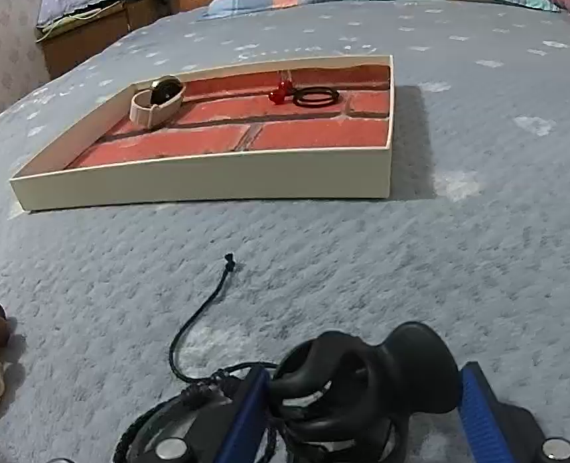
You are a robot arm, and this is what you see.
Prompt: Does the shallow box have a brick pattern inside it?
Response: Yes, it does.

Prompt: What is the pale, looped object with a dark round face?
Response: It looks like a wristwatch with a cream strap.

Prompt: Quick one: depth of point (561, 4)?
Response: about 104.5 centimetres

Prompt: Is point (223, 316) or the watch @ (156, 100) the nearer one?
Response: point (223, 316)

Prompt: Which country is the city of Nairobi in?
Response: Kenya

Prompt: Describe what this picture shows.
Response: A gripper holds a black object with dark cord near it over a grey bedspread, with a shallow box holding a few small accessories further back.

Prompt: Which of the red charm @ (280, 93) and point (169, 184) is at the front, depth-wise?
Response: point (169, 184)

